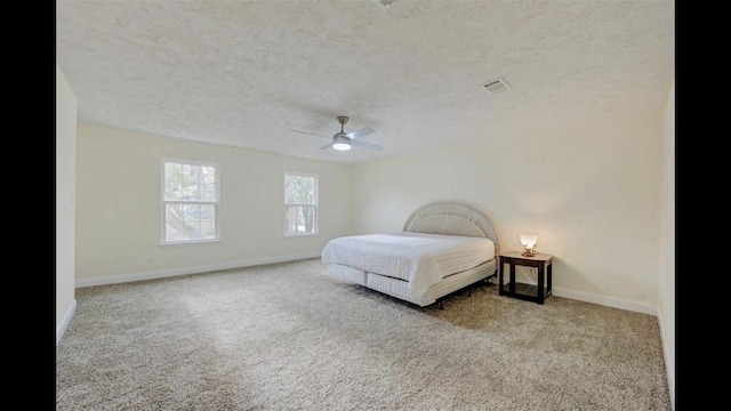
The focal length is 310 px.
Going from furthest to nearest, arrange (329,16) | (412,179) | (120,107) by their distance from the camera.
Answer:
(412,179), (120,107), (329,16)

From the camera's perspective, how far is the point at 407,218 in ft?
19.6

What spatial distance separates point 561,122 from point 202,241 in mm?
5535

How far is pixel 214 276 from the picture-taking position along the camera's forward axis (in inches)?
191

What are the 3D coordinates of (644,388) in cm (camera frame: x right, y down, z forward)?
(182, 120, 202)

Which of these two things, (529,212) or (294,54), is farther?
(529,212)

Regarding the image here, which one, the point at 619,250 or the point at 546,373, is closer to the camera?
the point at 546,373

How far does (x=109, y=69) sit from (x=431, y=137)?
3.67 metres

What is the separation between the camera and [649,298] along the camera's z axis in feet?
11.0

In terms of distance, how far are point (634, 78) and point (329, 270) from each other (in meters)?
3.87

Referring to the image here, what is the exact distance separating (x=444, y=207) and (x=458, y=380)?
3416 mm

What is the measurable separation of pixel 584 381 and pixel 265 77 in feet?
10.8

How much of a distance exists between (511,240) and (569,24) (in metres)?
3.19

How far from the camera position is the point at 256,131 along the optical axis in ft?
14.3

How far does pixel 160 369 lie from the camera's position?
2.22 meters

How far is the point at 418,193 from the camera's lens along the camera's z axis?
18.9 ft

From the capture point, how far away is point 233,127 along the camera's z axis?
164 inches

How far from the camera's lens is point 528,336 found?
9.08 feet

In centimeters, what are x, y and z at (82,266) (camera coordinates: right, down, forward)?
(-382, 83, 418)

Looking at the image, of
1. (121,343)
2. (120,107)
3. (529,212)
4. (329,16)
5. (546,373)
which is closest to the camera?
(329,16)

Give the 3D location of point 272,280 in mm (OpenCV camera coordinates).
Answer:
(-1412, 1135, 4691)

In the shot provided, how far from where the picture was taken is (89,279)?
4.21m

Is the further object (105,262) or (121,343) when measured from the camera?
(105,262)
